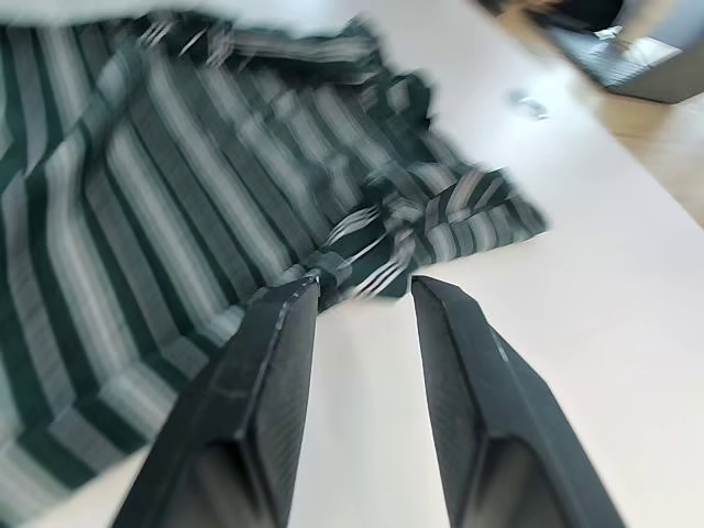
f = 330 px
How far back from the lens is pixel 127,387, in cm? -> 13.4
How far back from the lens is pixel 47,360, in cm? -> 13.1
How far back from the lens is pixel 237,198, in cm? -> 20.2
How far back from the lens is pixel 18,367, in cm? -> 12.8
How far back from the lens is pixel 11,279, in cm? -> 13.8
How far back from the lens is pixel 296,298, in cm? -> 7.8
